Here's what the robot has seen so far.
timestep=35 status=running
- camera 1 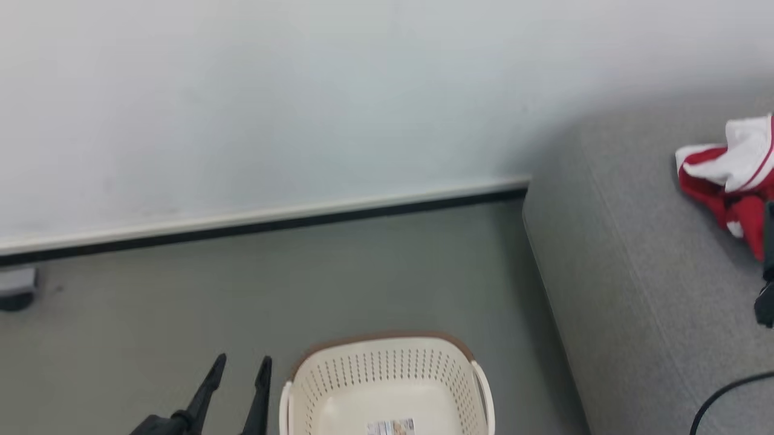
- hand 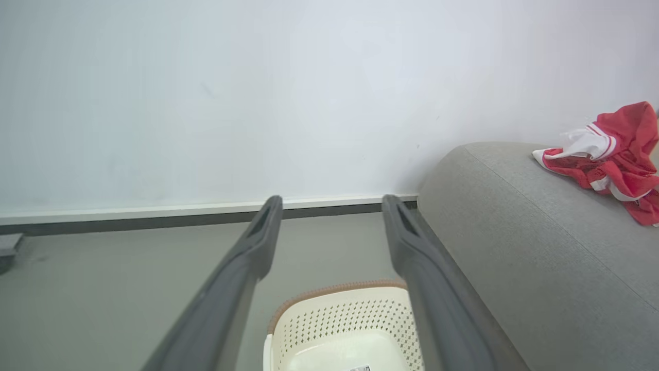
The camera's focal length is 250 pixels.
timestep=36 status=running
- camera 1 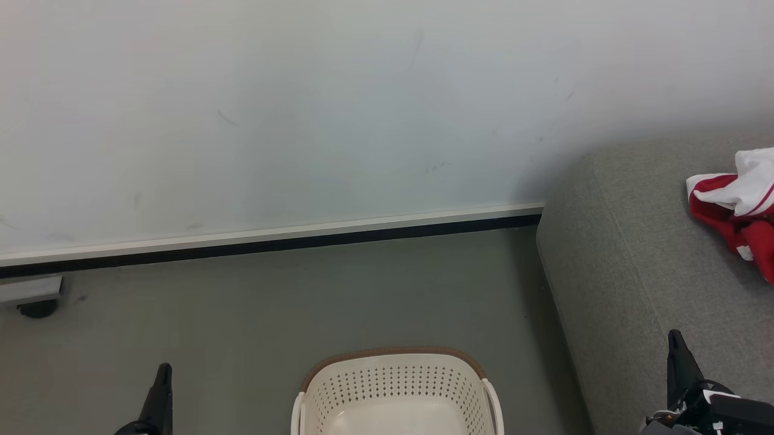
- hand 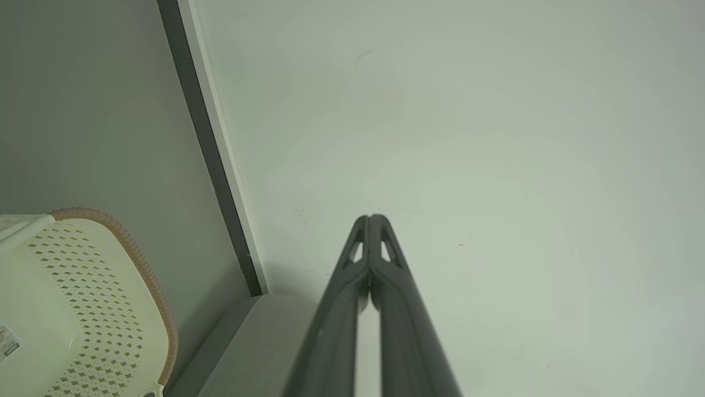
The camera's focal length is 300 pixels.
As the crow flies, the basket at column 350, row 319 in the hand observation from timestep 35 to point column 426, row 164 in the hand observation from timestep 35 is five hundred twenty-seven millimetres.
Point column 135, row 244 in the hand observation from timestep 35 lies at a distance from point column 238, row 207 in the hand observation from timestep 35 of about two hundred fifty-three millimetres.
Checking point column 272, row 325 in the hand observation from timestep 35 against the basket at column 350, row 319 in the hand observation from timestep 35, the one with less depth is point column 272, row 325 in the hand observation from timestep 35.
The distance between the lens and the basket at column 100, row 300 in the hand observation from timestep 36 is four hundred eight millimetres.
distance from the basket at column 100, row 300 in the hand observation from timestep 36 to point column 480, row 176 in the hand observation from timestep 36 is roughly six hundred forty-six millimetres
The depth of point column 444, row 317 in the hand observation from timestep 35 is sixty-six millimetres.
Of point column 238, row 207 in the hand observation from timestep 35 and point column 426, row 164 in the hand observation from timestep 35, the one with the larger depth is point column 426, row 164 in the hand observation from timestep 35.
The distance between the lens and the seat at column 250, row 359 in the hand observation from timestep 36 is five hundred seventy-three millimetres.
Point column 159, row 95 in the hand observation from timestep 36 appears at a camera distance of five hundred sixty-five millimetres.
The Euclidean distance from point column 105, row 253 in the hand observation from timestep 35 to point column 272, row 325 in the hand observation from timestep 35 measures four hundred seventy-four millimetres.
